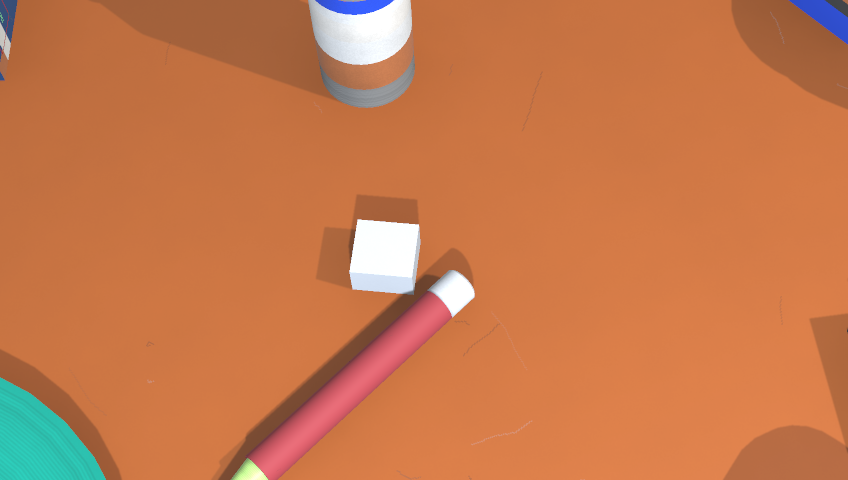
Q: Estimate depth: the block at (385, 257). In cm, please.
A: The block at (385, 257) has a depth from the camera of 59.0 cm.
Q: please estimate depth for point (345, 89)
In cm, please.
A: As far as I can tell, point (345, 89) is 63.6 cm from the camera.
Q: Say the depth of point (346, 22). In cm, please.
A: The depth of point (346, 22) is 58.9 cm.
Q: Point (596, 53) is how far from the block at (385, 257)? In cm, please.
A: The direct distance between the block at (385, 257) and point (596, 53) works out to 15.2 cm.
Q: checking depth order, point (291, 422) or point (596, 53) nearer the camera?
A: In the comparison between point (291, 422) and point (596, 53), the closer to the camera is point (291, 422).
Q: Quick one: depth of point (826, 0)? In cm, please.
A: The distance between the camera and point (826, 0) comes out to 64.4 cm.
Q: So how far away from us is point (685, 129) in this picture? In cm, please.
A: In camera coordinates, point (685, 129) has a depth of 63.5 cm.
